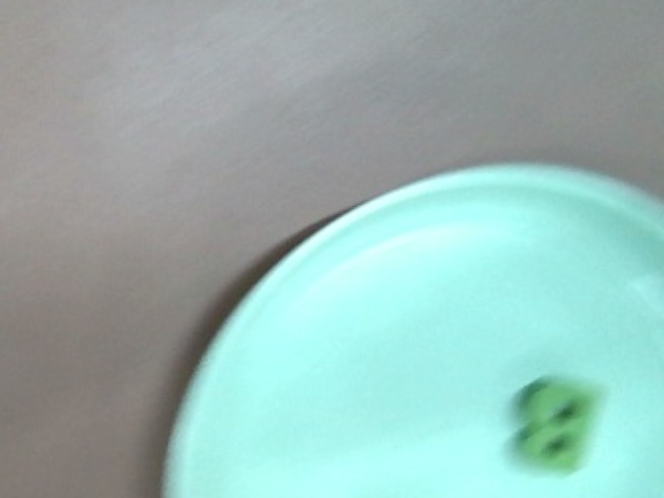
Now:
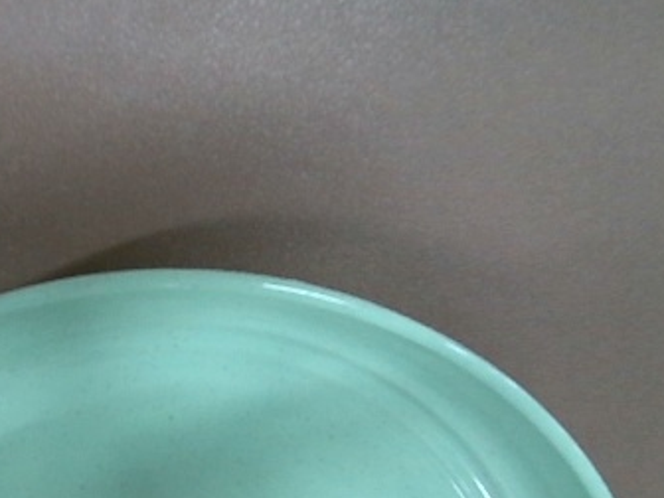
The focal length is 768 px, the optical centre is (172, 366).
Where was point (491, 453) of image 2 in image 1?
[653, 280]
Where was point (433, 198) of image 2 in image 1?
[598, 130]
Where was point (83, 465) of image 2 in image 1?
[400, 319]
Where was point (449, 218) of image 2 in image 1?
[608, 141]
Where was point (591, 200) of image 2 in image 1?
out of view
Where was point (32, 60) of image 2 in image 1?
[370, 67]
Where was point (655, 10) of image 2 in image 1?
out of view
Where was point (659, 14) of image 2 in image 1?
out of view
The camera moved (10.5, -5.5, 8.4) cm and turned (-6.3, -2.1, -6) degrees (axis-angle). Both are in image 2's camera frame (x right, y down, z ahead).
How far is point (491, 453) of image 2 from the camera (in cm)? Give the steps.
In image 1: (653, 280)
Lens distortion: small
Corrected for the turn = (653, 280) rotated by (6.3, 2.1, 6) degrees = (712, 245)
Disparity in x = 712 - 491 = 221 px
Pixels from centre = 712 - 172 = 540 px
Depth = (focal length * move right - pixels from centre * move ahead) / disparity = (768 * 10.5 - 540 * 8.4) / 221 = (8064 - 4536) / 221 = 3528 / 221 = 16.0 cm
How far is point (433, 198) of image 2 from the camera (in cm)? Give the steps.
In image 1: (598, 130)
Lens distortion: small
Corrected for the turn = (598, 130) rotated by (6.3, 2.1, 6) degrees = (682, 79)
Disparity in x = 682 - 433 = 249 px
Pixels from centre = 682 - 172 = 510 px
Depth = (focal length * move right - pixels from centre * move ahead) / disparity = (768 * 10.5 - 510 * 8.4) / 249 = (8064 - 4284) / 249 = 3780 / 249 = 15.2 cm
